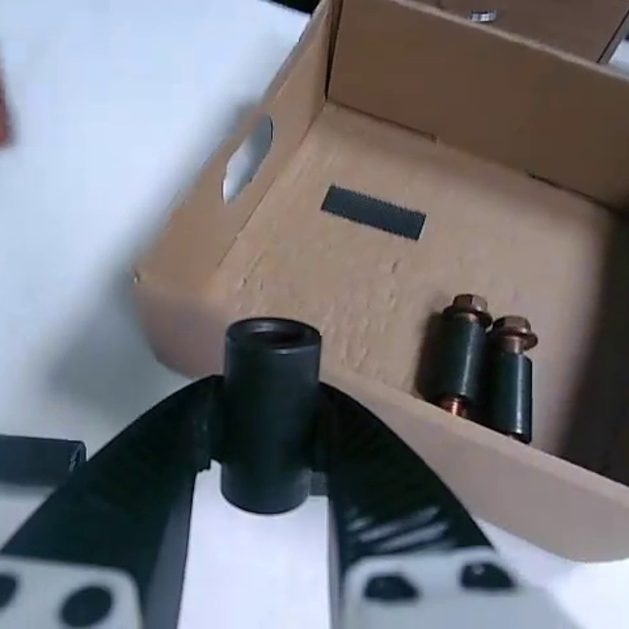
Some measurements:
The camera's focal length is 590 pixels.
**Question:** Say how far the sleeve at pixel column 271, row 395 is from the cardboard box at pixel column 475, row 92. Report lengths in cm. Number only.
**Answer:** 22.1

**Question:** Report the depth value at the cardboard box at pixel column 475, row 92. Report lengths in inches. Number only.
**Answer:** 11.1

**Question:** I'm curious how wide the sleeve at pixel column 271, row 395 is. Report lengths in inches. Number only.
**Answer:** 0.8

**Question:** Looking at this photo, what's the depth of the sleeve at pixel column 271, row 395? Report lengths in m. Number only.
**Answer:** 0.124

